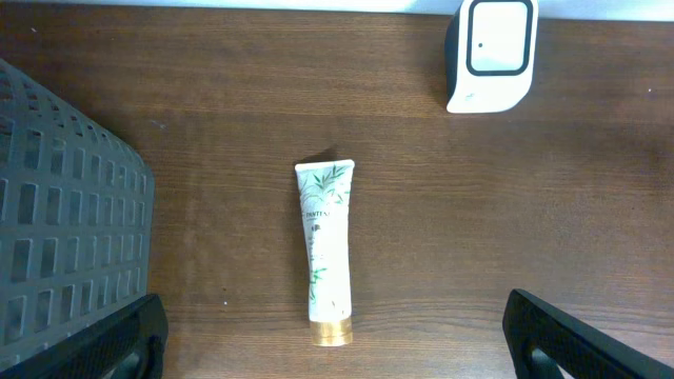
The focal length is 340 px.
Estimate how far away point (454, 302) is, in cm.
42.6
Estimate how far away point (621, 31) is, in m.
0.474
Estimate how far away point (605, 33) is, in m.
0.473
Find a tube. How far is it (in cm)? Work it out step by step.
Pixel: (323, 178)
Edge pixels: (324, 162), (341, 344)
Size in pixels = sqrt((341 - 324)**2 + (344 - 162)**2) = 183 px
True size ~ 21.1 cm
Distance = focal length * true size / size in pixels = 340 * 21.1 / 183 = 39.2 cm
